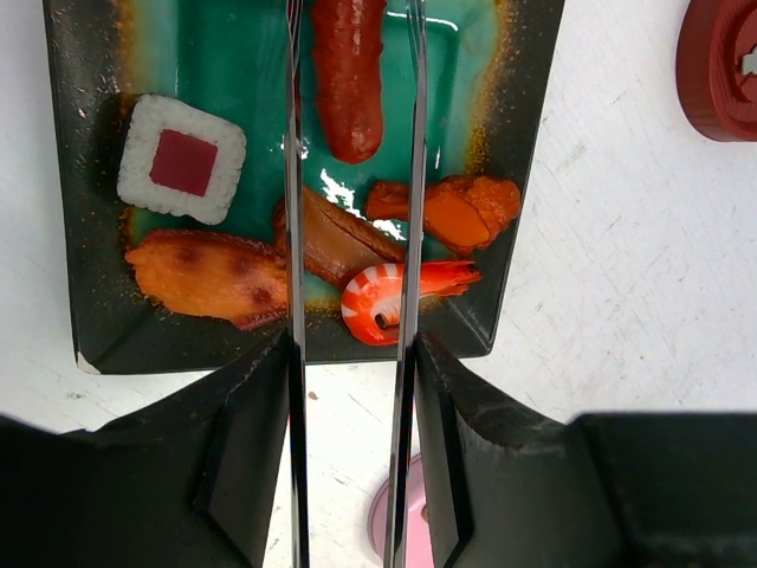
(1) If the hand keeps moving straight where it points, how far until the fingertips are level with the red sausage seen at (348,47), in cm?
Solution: Around 10cm
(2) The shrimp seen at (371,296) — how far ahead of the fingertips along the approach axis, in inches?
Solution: Around 2in
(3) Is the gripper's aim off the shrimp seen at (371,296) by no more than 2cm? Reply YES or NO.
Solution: NO
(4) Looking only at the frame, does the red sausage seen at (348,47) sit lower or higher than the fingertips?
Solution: Higher
